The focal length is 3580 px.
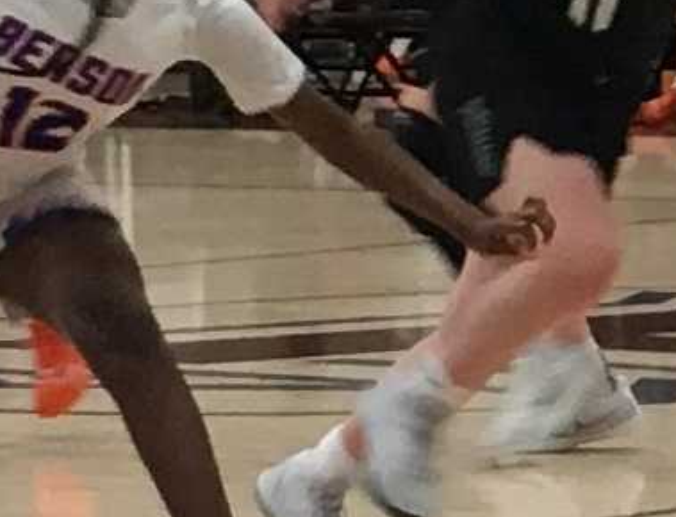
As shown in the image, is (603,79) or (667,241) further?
(667,241)

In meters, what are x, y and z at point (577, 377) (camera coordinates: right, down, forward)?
(0.52, 0.26, 7.91)

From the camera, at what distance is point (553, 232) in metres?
6.44

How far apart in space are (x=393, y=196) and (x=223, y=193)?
8447 mm

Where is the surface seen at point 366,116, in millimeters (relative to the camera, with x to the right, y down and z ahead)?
(149, -739, 18688)

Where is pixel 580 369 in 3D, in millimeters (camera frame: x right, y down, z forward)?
(531, 244, 7903)

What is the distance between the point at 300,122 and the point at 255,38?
0.20 m

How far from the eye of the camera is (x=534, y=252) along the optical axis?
623 centimetres

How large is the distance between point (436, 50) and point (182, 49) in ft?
5.46

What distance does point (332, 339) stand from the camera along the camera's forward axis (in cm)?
972

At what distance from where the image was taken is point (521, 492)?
24.2 feet

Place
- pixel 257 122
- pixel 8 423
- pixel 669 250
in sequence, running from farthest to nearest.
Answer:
pixel 257 122
pixel 669 250
pixel 8 423

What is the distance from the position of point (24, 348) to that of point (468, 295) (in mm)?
3122

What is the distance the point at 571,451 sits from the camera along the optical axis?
7919 millimetres

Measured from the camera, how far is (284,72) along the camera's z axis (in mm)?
5910

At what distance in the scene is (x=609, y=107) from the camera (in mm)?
7064

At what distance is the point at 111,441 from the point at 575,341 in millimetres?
1077

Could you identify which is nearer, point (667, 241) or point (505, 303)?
point (505, 303)

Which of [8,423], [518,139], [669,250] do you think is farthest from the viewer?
[669,250]

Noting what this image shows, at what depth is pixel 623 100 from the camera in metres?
7.10

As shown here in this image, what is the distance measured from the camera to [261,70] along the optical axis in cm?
590

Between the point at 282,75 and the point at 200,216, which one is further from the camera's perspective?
the point at 200,216

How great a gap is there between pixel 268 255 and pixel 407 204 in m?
5.89
